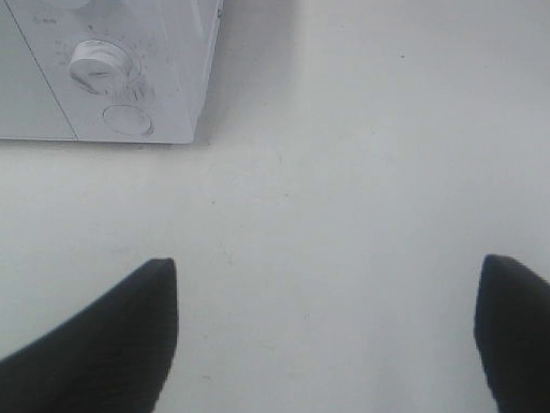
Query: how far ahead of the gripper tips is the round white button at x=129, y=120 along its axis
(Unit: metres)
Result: 0.300 m
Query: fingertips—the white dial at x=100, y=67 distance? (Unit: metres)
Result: 0.283 m
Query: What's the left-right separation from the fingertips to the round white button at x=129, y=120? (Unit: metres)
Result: left: 0.147 m
